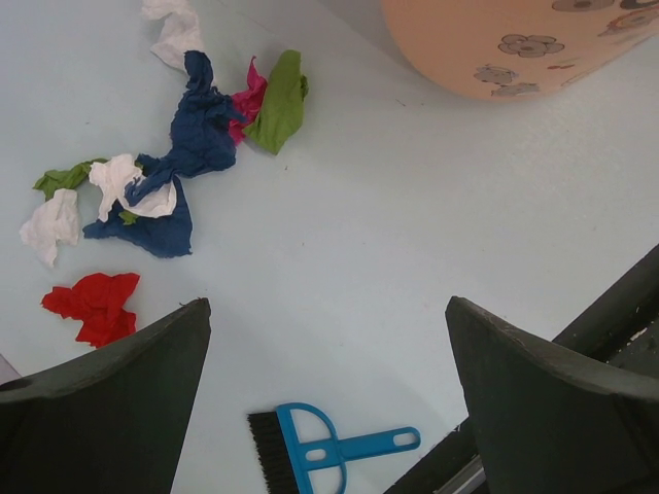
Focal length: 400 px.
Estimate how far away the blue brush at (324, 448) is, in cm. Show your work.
Actual size ≈ 14.9 cm
Edge pixels: (257, 448), (414, 448)
Size in pixels = 414 - 257 = 157 px
Distance = focal length · actual size / size in pixels = 400 · 14.9 / 157 = 38.0 cm
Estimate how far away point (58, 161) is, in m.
0.406
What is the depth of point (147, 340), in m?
0.105
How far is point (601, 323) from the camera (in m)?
0.348
